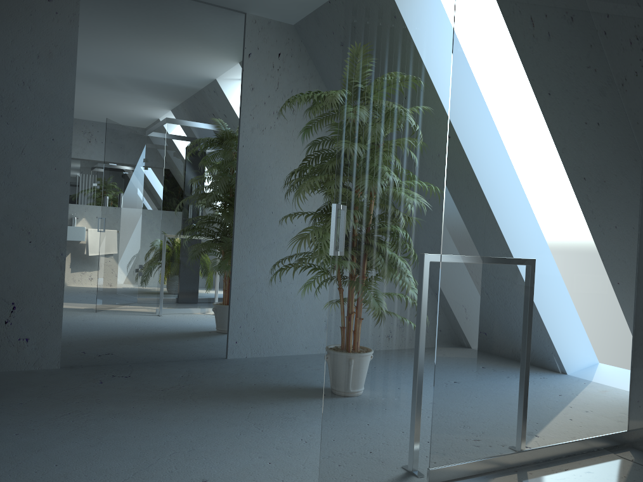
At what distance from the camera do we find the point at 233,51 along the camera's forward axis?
4028 mm

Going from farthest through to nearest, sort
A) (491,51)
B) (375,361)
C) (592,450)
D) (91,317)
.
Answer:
(91,317) → (375,361) → (491,51) → (592,450)

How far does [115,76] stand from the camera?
12.0 ft

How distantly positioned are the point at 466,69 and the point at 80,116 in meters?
2.82

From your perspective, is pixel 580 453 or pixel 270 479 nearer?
pixel 580 453

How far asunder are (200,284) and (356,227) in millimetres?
2539

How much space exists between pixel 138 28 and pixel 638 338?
349 centimetres

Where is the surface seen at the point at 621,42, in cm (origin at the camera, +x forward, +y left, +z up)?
(134, -72, 48)

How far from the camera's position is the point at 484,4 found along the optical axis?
4.87ft

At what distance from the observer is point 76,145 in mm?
3543

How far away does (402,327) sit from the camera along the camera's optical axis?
1.56 metres

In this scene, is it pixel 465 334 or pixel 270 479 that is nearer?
pixel 465 334

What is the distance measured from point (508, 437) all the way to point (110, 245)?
293 cm

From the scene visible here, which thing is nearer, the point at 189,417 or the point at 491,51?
the point at 491,51

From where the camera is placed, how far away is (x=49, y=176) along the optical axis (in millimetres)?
3460

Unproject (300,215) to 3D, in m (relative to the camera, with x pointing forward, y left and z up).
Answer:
(3.16, 0.12, 0.15)

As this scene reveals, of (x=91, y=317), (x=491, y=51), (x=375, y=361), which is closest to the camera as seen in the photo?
(x=491, y=51)

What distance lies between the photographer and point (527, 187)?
1428 millimetres

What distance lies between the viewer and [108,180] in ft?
11.9

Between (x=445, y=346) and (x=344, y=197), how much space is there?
510 mm

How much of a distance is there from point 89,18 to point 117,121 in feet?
2.17

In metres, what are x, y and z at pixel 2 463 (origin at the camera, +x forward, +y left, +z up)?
(2.08, 1.18, -0.83)

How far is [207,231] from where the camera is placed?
3.97 m
